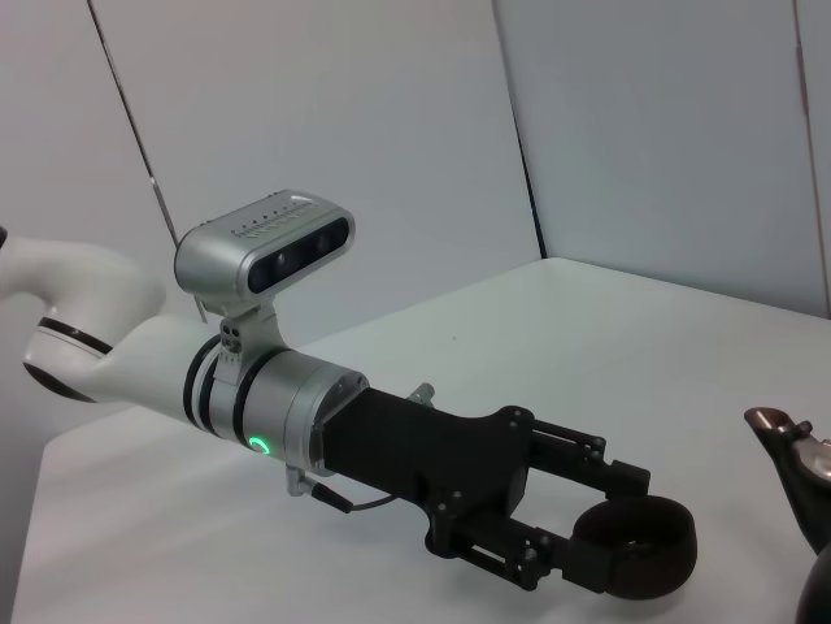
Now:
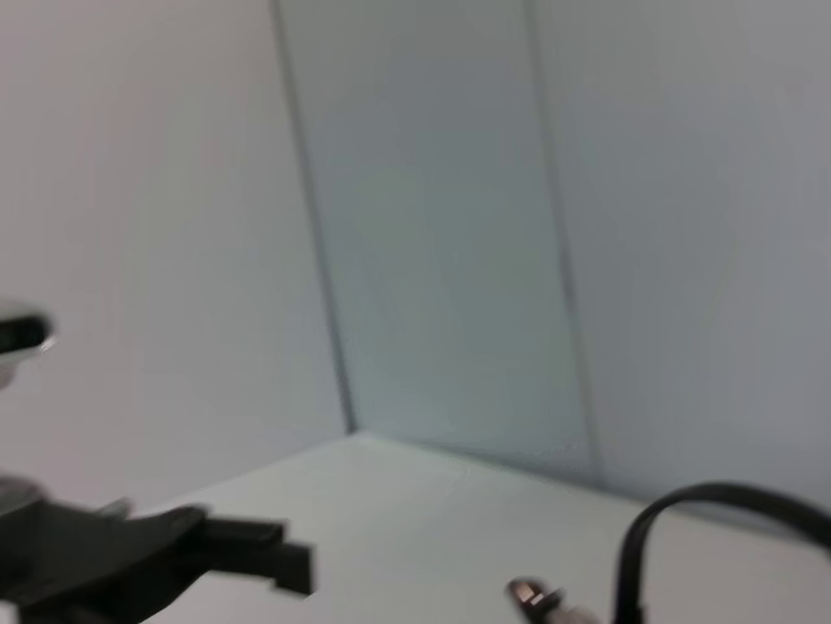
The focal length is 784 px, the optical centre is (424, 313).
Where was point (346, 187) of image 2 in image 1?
out of view
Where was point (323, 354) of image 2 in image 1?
[521, 175]
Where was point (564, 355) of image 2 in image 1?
[802, 169]
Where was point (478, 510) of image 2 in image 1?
[690, 336]
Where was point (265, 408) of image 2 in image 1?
[463, 232]
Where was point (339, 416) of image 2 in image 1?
[536, 240]
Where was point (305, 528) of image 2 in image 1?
[508, 348]
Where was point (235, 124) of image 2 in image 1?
out of view
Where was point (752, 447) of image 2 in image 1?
out of view
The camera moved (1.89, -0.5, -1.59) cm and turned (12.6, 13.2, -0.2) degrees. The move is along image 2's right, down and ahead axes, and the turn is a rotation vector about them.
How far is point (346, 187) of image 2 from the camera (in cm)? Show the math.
Same point in image 1: out of view, so can't triangulate
Estimated depth ≈ 86.2 cm
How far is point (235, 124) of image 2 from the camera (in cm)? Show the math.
Same point in image 1: out of view, so can't triangulate
Estimated depth ≈ 87.5 cm
